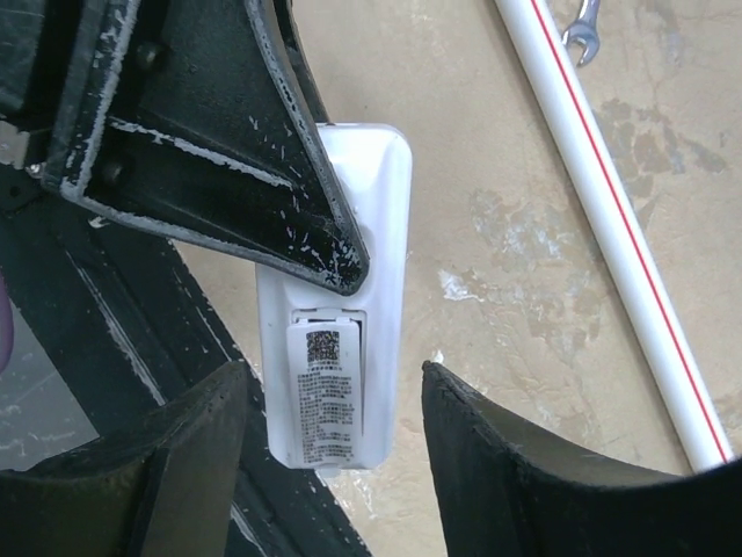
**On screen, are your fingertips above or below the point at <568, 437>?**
above

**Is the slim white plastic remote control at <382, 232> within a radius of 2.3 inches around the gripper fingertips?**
yes

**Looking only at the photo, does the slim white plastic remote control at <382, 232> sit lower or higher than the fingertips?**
higher

